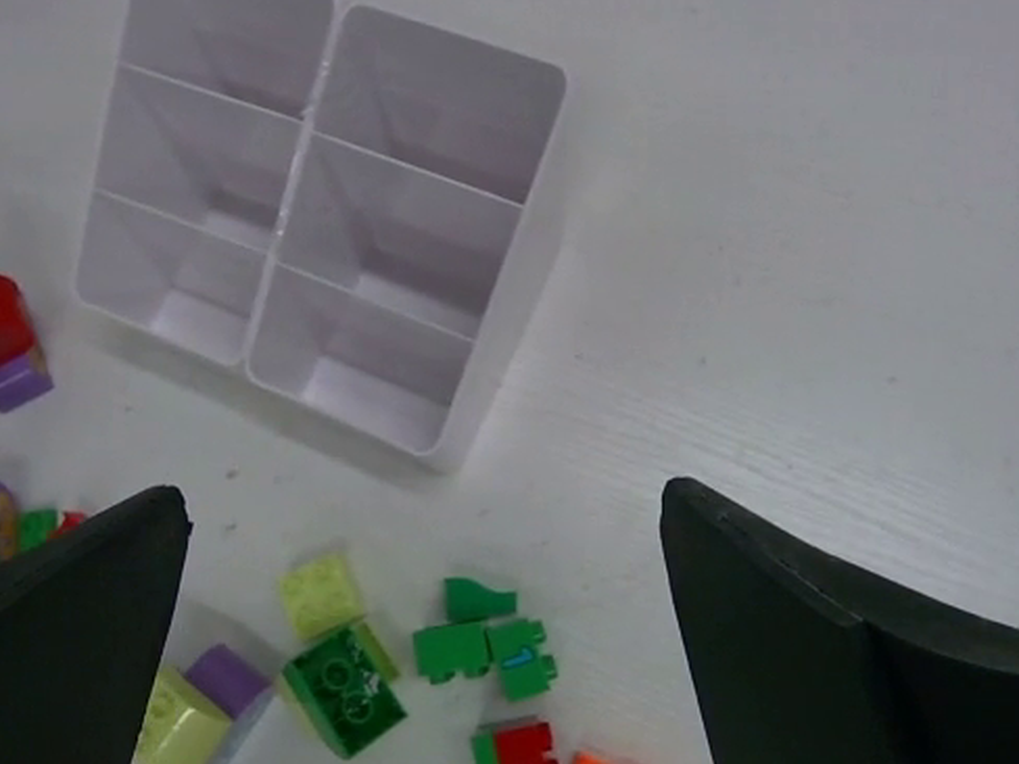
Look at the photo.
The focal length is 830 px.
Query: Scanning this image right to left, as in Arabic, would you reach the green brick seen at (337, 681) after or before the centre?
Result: After
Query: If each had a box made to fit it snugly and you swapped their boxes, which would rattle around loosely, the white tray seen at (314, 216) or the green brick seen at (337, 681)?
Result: The green brick
